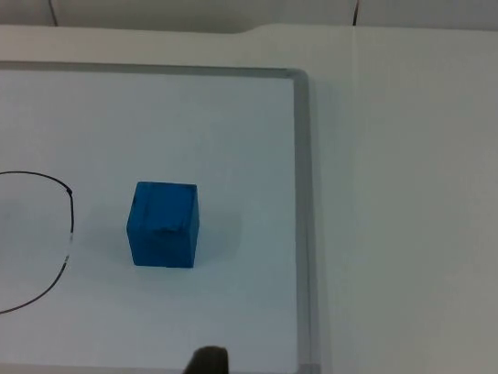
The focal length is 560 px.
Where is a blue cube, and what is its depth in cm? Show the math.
Location: (163, 222)
Endpoints: (160, 265), (165, 182)
Span in pixels = √((165 - 160)² + (265 - 182)²) = 83 px
True span ≈ 6.8 cm
Depth = focal length · true span / span in pixels = 560 · 6.8 / 83 = 45.9 cm
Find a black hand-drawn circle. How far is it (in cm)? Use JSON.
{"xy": [30, 173], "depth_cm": 53.4}
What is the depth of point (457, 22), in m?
0.724
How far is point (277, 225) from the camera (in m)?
0.494
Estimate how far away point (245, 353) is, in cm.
41.5
